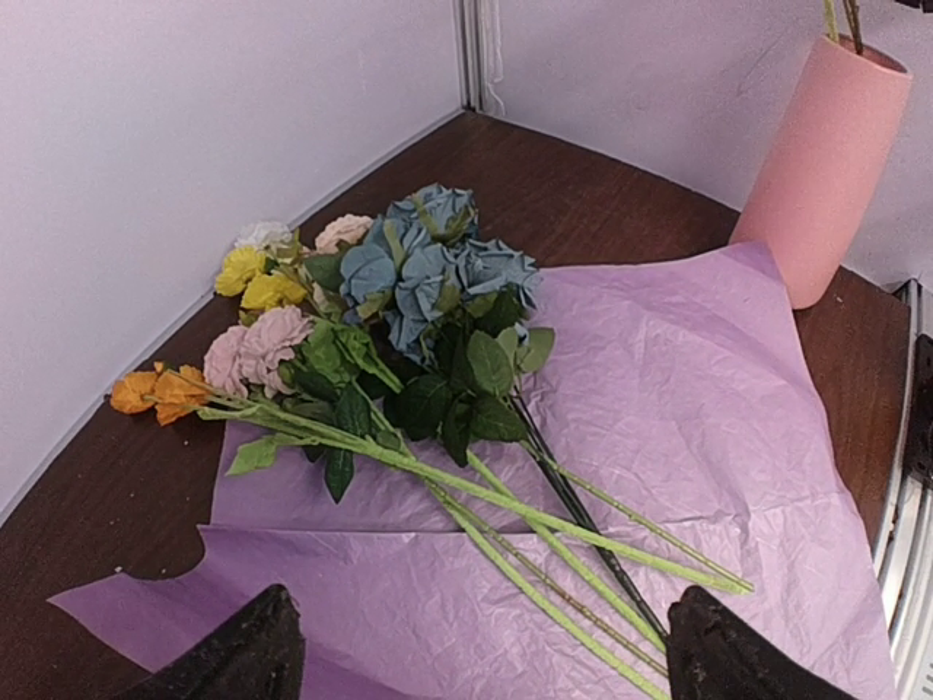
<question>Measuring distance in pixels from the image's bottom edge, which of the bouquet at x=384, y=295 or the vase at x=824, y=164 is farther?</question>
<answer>The vase.</answer>
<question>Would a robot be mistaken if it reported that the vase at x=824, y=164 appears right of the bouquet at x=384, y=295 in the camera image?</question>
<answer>No.</answer>
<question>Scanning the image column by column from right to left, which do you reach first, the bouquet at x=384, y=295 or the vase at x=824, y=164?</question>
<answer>The vase.</answer>
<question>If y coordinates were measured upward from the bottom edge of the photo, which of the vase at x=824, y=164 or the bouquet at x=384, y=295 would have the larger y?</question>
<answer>The vase.</answer>
